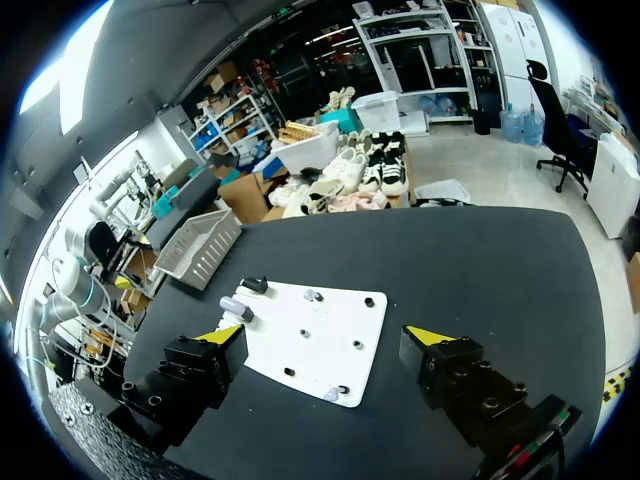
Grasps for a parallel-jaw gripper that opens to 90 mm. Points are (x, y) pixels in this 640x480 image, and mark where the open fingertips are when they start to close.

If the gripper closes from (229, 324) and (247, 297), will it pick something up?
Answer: Yes

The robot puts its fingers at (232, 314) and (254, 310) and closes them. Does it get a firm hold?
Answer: No

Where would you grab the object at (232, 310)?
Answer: [[235, 322], [247, 301]]

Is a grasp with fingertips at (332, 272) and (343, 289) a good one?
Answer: No

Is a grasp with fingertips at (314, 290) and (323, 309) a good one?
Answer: Yes

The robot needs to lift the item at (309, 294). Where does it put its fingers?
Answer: [[299, 312], [334, 286]]

